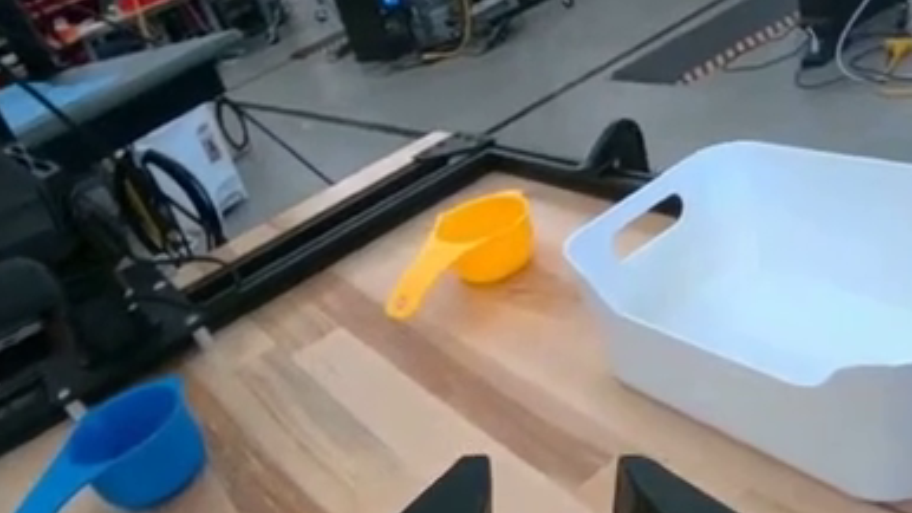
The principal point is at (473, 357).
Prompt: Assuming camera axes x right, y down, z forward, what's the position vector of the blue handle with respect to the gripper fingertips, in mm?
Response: [-250, 49, 325]

